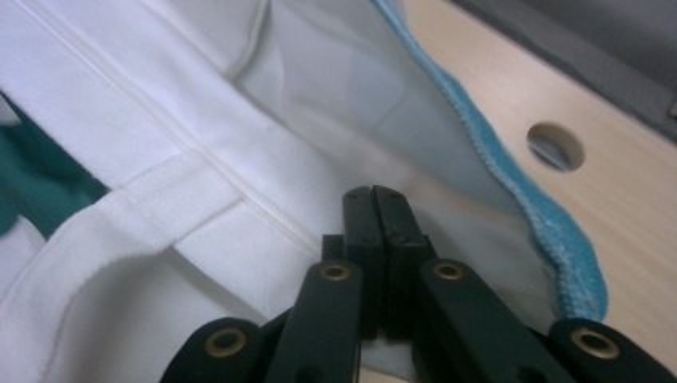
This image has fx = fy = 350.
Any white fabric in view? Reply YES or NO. YES
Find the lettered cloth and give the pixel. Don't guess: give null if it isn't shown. null
